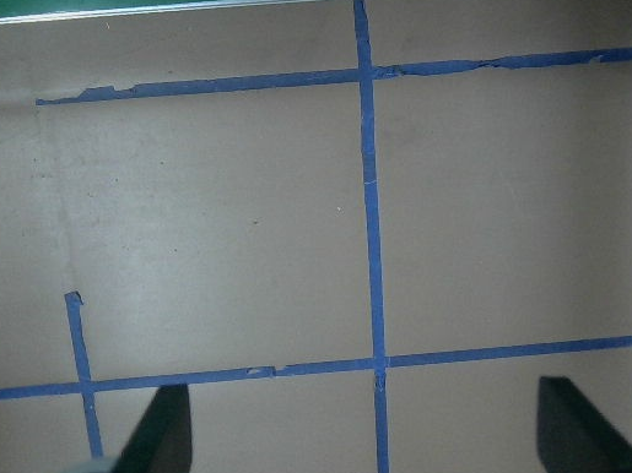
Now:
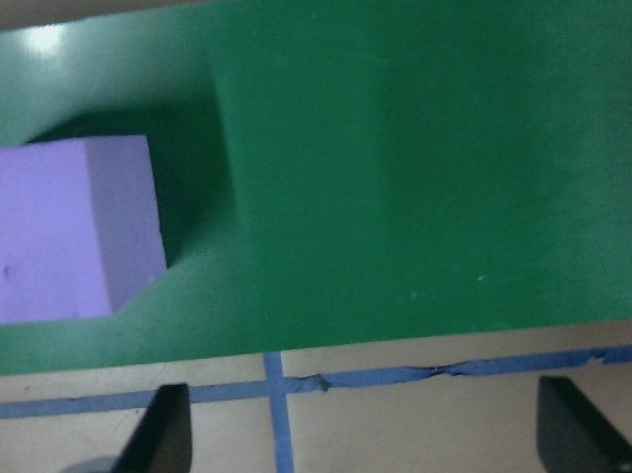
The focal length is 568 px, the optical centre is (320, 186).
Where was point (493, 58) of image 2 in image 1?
out of view
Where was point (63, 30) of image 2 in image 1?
out of view
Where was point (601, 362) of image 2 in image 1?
[600, 59]
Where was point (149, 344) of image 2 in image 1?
out of view
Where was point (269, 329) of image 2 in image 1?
out of view
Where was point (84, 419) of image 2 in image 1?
[215, 98]
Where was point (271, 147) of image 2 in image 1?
out of view
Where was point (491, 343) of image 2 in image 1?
[524, 43]
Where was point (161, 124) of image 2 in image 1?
out of view
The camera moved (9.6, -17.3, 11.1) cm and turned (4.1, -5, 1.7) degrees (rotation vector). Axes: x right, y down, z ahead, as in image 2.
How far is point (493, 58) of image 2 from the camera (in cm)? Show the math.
Same point in image 1: out of view, so can't triangulate
Depth ≈ 23.1 cm
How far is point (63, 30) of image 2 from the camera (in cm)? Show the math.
Same point in image 1: out of view, so can't triangulate
Depth ≈ 23.6 cm
